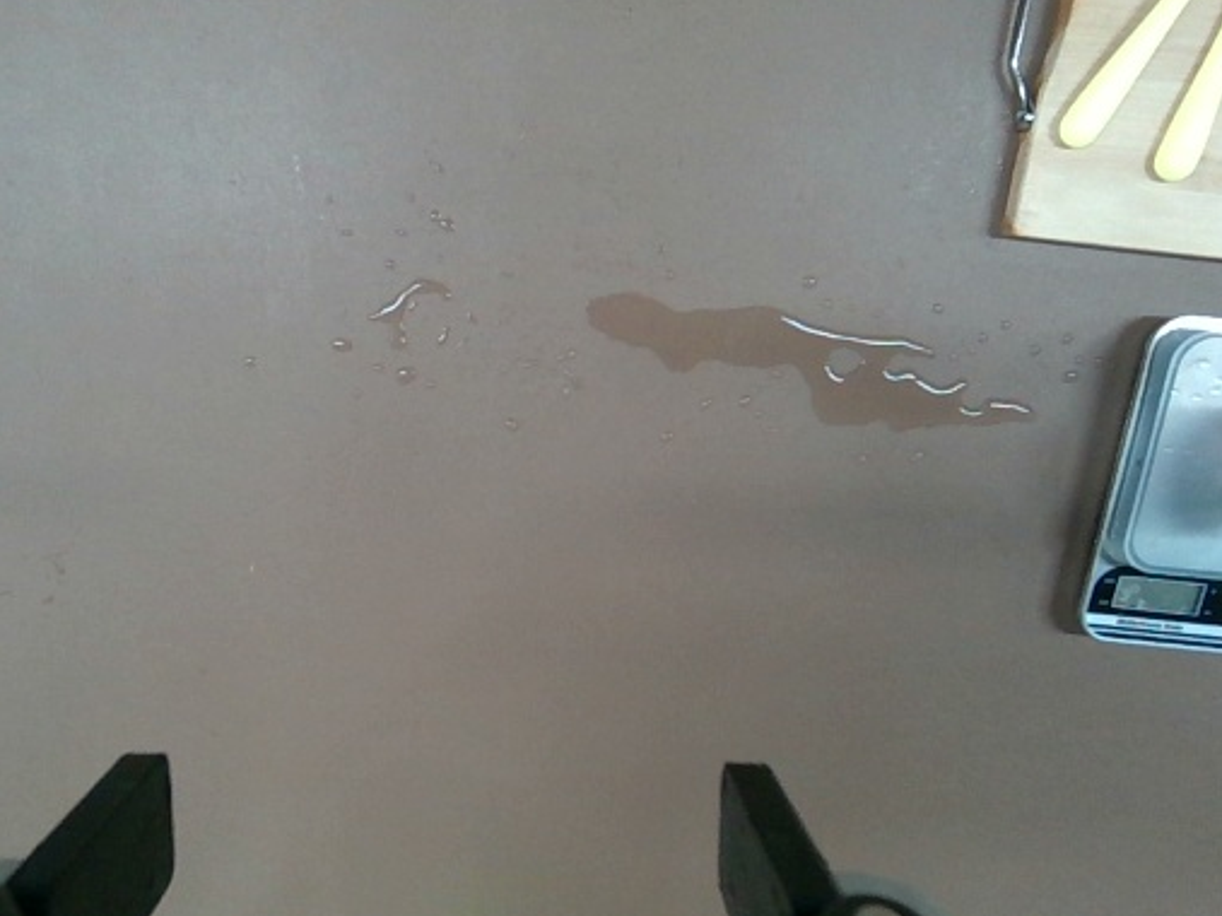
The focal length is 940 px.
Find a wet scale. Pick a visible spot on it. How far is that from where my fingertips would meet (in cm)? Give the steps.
Where the fingertips would meet: pixel (447, 814), depth: about 16.4 cm
Wet scale: pixel (1182, 548), depth: about 54.9 cm
Ahead = object depth - fingertip depth = 54.9 - 16.4 = 38.5 cm
Right of the fingertips: about 41.1 cm
Down from the fingertips: about -1.0 cm
Straight-line distance = sqrt(ahead^2 + right^2 + down^2) = sqrt(38.5^2 + 41.1^2 + (-1.0)^2) = 56.3 cm
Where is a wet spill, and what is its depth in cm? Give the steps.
Pixel: (849, 372)
Edge pixels: (589, 316), (1030, 418)
Size in the image = sqrt((1030 - 589)^2 + (418 - 316)^2) = 453 px
Actual size: about 27.9 cm
Depth = focal length * actual size / size in the image = 940 * 27.9 / 453 = 57.9 cm
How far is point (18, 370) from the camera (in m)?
0.578
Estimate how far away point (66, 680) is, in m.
0.628
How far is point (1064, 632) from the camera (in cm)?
60.3
